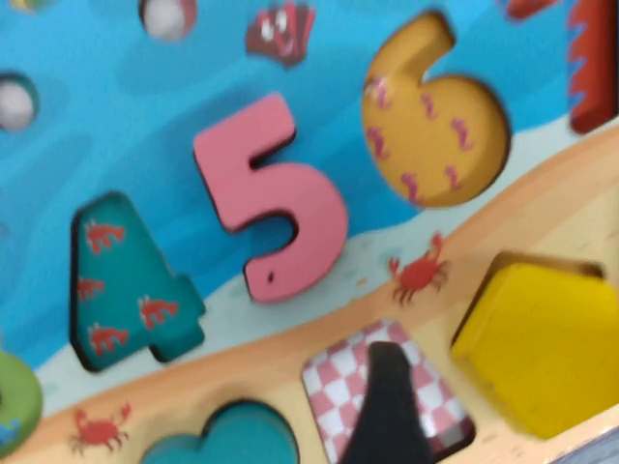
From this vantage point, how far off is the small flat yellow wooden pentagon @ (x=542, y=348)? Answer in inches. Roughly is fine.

5 in

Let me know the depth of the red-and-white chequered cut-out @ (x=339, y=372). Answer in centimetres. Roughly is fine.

14 cm

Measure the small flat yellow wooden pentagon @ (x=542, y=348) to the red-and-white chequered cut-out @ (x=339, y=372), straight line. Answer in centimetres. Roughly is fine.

4 cm

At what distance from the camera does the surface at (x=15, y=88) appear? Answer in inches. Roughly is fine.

5 in

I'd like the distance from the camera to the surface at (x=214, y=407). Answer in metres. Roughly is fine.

0.13 m

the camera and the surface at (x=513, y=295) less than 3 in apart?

no

